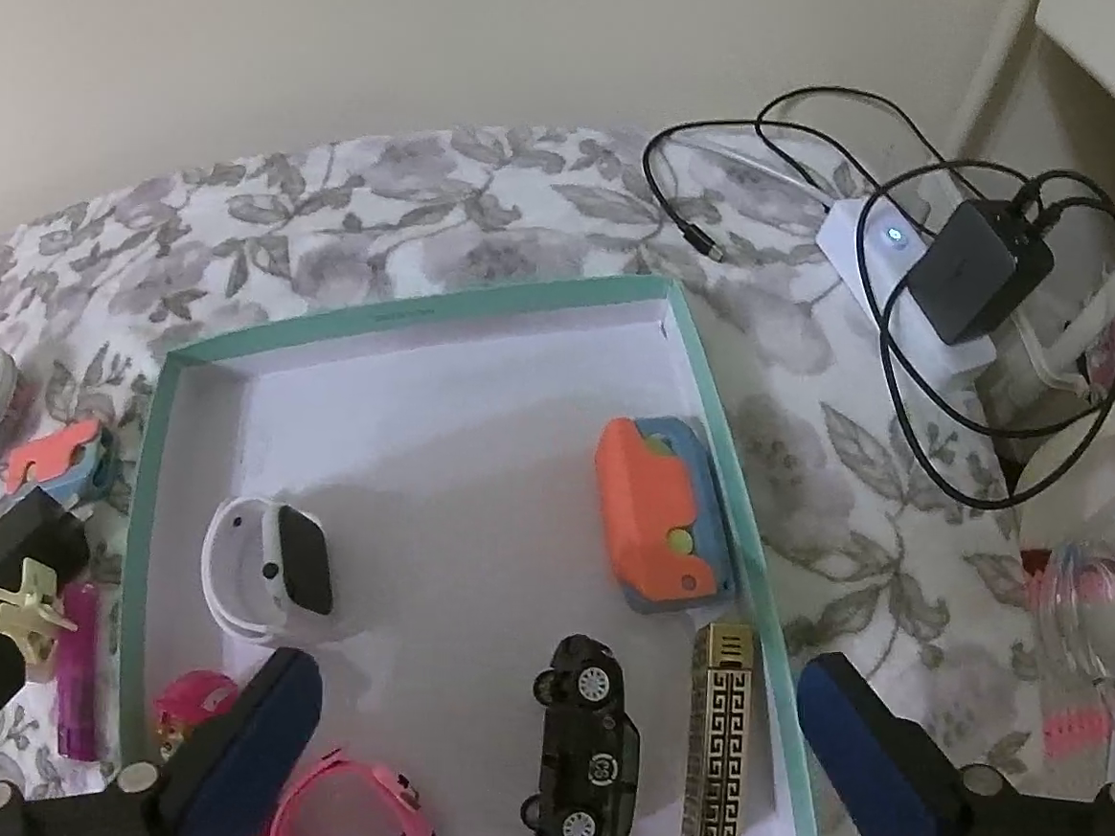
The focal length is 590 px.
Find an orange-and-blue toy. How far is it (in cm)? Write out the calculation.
Position in the image: (654, 517)
Edge pixels: (600, 520), (722, 504)
Size in the image = sqrt((722 - 600)^2 + (520 - 504)^2) = 123 px
Physical size: about 4.4 cm
Depth = focal length * physical size / size in the image = 590 * 4.4 / 123 = 21.1 cm
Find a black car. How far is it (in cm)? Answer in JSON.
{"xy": [582, 752], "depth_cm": 15.7}
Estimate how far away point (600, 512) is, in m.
0.221
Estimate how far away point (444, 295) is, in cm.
23.0
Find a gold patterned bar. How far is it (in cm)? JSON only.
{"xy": [716, 742], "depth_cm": 16.8}
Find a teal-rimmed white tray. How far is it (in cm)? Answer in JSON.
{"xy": [420, 313], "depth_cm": 23.5}
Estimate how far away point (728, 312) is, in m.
0.266
